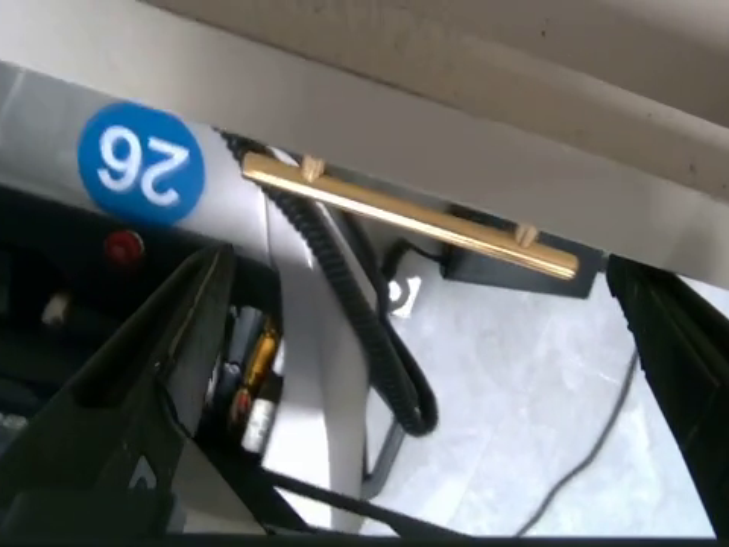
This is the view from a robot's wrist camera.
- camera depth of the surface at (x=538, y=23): 9.7 in
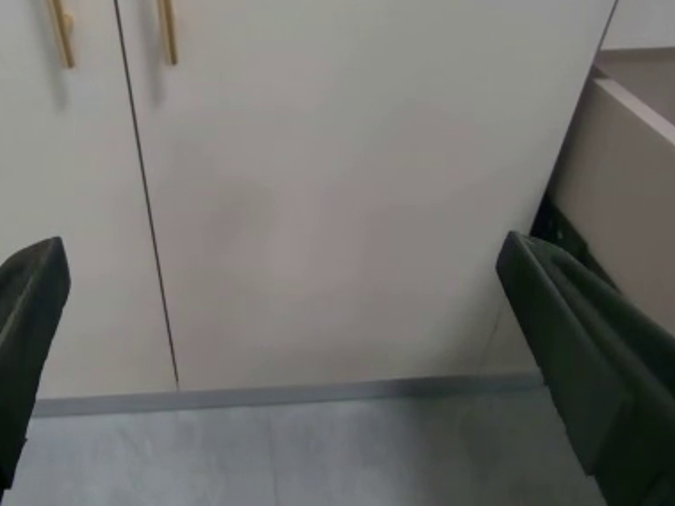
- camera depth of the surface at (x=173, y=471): 30.7 in
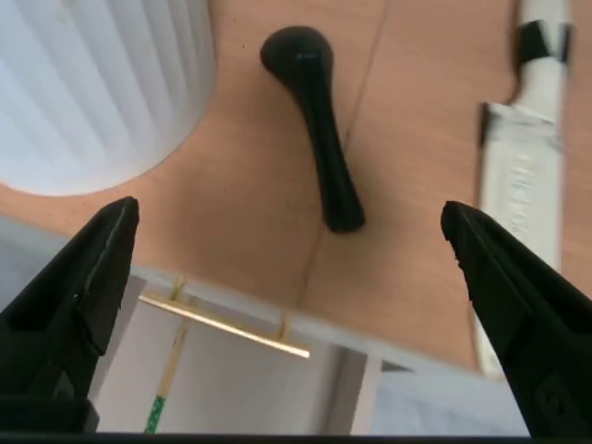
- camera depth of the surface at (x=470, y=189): 11.4 in
